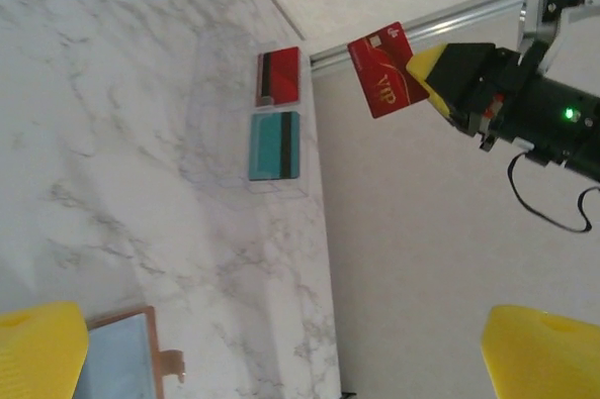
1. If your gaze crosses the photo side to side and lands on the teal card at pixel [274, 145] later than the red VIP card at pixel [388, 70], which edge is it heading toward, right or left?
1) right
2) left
2
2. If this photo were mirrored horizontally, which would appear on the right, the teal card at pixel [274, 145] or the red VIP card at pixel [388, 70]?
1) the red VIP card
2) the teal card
2
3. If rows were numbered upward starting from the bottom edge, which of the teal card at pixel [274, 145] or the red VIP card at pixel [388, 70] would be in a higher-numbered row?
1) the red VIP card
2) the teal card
1
